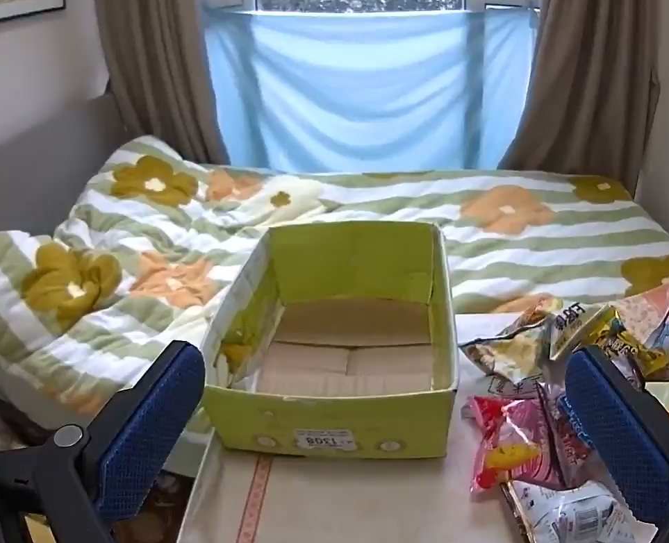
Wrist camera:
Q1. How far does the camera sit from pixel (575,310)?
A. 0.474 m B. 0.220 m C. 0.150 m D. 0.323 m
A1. A

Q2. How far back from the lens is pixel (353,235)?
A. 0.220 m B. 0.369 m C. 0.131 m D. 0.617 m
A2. D

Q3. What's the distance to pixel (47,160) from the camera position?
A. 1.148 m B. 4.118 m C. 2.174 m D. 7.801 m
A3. A

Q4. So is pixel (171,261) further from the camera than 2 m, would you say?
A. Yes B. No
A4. B

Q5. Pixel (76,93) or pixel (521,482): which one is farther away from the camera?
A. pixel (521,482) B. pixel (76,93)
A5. B

